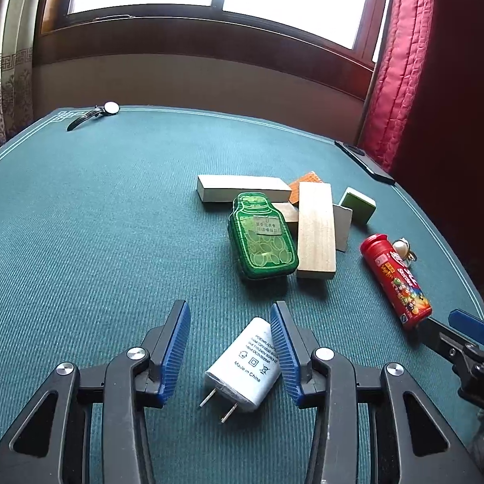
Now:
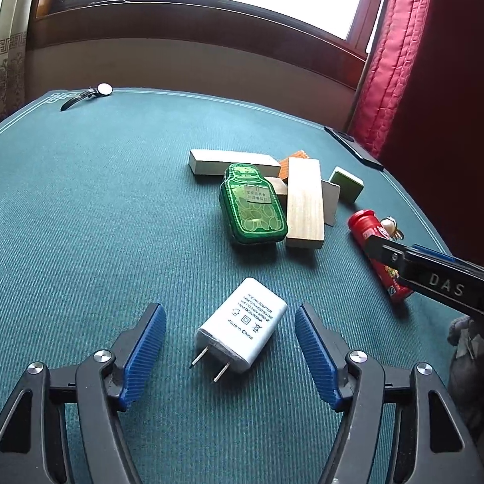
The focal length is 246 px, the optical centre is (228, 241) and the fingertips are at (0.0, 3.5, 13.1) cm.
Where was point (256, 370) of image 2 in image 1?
[264, 410]
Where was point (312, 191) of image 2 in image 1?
[323, 218]
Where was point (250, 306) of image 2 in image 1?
[258, 347]
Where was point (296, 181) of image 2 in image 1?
[307, 208]
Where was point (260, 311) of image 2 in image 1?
[268, 352]
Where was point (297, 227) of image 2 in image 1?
[308, 257]
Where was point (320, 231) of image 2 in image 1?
[331, 261]
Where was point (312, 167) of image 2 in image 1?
[323, 192]
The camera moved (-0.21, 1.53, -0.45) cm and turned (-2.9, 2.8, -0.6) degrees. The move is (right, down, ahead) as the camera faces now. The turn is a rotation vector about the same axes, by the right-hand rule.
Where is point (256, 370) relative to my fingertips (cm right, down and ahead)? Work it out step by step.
Match in image 1: (264, 410)
Lens distortion: too large to triangulate
Estimated depth ≈ 12.0 cm
Right of the camera ≈ 1.5 cm
Down from the camera ≈ 7.0 cm
Offset = (right, down, depth) - fingertips = (1.5, 7.0, 12.0) - (0.0, 3.5, 13.1) = (1.5, 3.5, -1.1) cm
Would closing now pinch that exact spot? no
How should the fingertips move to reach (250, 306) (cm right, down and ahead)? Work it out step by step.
Match in image 1: (258, 347)
Lens distortion: too large to triangulate
Estimated depth ≈ 12.2 cm
Right of the camera = (x - centre x) × depth / focal length = (250 - 228) × 12.2 / 246 = 1.1 cm
Down from the camera = (y - centre y) × depth / focal length = (306 - 241) × 12.2 / 246 = 3.2 cm
Offset = (right, down, depth) - fingertips = (1.1, 3.2, 12.2) - (0.0, 3.5, 13.1) = (1.1, -0.3, -0.9) cm
Would closing now pinch that exact spot? yes
